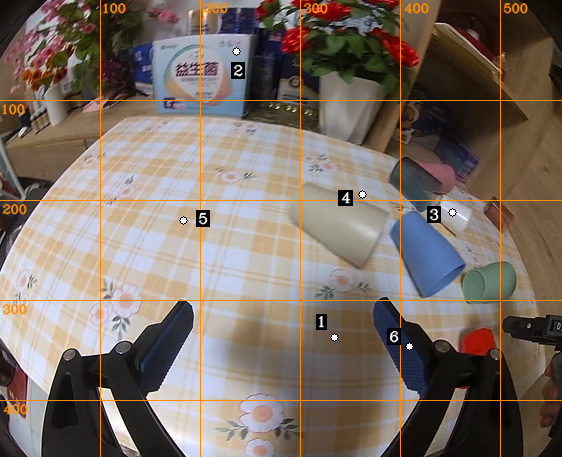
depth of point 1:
200 mm.
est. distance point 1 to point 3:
318 mm.
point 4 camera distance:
361 mm.
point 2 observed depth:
408 mm.
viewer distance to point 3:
320 mm.
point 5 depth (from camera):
263 mm.
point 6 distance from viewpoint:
67 mm.
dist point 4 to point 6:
325 mm.
